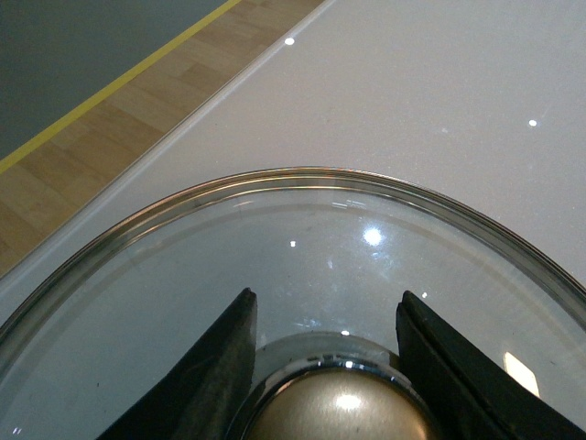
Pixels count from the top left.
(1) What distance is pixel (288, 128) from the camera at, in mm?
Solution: 203
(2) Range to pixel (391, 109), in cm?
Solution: 21.7
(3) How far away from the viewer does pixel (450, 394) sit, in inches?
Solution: 2.9
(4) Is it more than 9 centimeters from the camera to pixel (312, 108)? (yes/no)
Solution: Yes.
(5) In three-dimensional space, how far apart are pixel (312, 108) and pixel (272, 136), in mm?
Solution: 34
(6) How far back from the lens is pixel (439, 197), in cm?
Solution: 17.2
